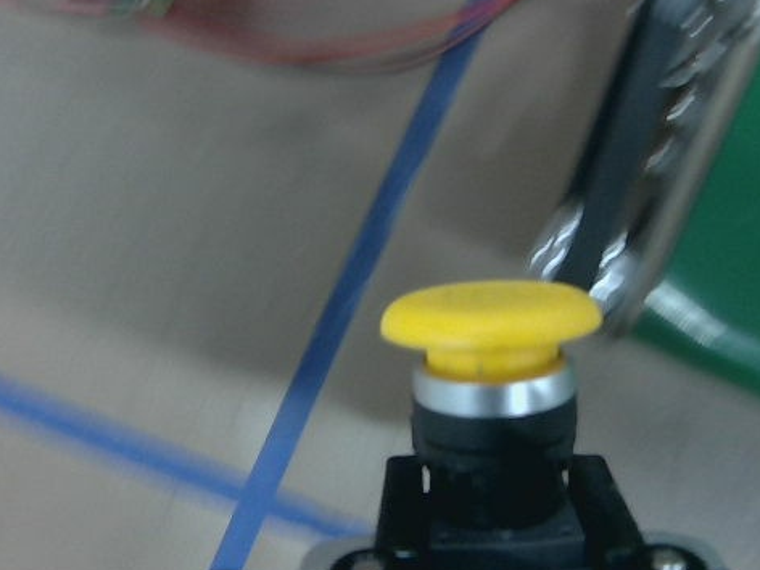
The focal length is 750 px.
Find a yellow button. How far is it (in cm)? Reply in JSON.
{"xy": [490, 329], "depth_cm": 12.4}
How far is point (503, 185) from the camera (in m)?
0.256
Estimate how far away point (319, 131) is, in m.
0.251
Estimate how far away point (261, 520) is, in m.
0.249
